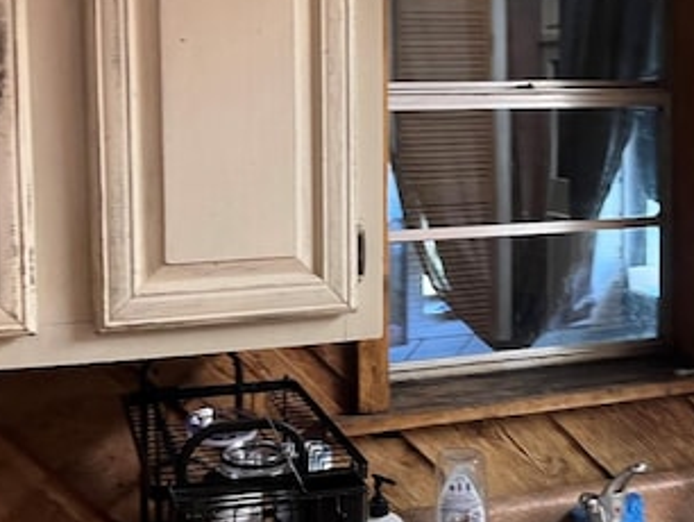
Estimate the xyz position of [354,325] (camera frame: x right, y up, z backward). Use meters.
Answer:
(0.01, -0.08, -1.31)

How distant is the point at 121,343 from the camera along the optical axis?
1.23 meters

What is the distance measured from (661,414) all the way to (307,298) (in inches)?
32.7

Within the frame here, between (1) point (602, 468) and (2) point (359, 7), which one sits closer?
(2) point (359, 7)

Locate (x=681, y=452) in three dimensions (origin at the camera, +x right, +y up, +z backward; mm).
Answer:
(574, -327, -1835)

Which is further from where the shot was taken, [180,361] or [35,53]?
[180,361]

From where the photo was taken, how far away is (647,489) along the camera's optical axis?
5.83 feet

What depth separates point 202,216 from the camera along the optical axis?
1222 mm

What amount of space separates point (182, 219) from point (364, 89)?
0.86 feet

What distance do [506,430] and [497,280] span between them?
28 centimetres

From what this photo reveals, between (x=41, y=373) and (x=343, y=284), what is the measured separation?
0.51 m

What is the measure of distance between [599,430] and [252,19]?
38.0 inches

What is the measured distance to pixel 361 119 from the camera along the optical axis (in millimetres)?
1262

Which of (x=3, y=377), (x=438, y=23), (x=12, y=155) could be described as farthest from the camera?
(x=438, y=23)

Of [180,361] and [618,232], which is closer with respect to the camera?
[180,361]

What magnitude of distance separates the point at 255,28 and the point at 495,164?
755mm

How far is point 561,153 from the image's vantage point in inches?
74.7

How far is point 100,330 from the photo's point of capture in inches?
47.6

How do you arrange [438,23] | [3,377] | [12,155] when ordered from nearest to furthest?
[12,155], [3,377], [438,23]

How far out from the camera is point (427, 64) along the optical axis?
1.80 meters

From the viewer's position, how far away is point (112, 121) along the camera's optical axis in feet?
3.87

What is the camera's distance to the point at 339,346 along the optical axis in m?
1.65

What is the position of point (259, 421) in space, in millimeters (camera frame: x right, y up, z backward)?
(-107, -197, -1366)
